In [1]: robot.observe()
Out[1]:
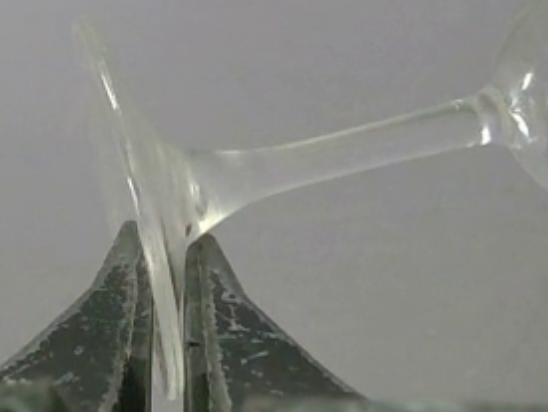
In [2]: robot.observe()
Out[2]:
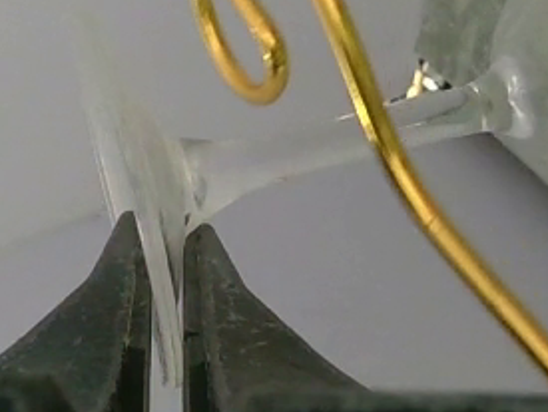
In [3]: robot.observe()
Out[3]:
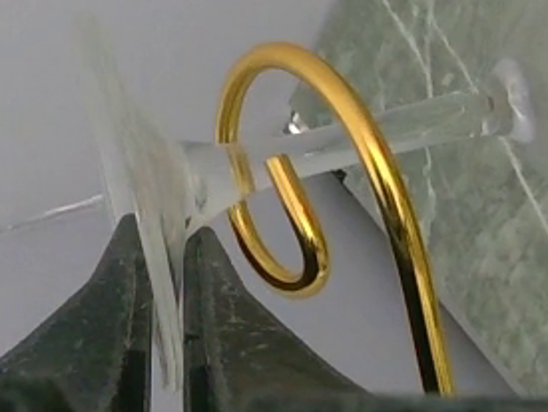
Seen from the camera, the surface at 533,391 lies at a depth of 17.0 inches.
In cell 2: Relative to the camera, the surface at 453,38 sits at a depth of 19.5 inches.
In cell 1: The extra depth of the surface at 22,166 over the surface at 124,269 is 6.3 inches.
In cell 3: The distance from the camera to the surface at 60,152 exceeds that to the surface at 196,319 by 12.7 inches.
